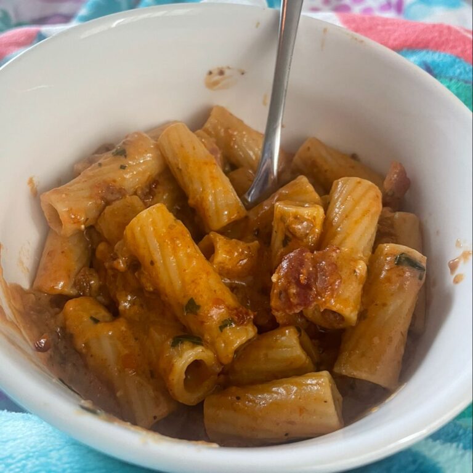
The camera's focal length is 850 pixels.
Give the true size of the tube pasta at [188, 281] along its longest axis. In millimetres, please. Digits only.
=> 47
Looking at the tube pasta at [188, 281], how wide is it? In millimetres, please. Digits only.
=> 16
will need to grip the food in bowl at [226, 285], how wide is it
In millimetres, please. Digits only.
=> 120
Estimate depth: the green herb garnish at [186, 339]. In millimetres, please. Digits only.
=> 238
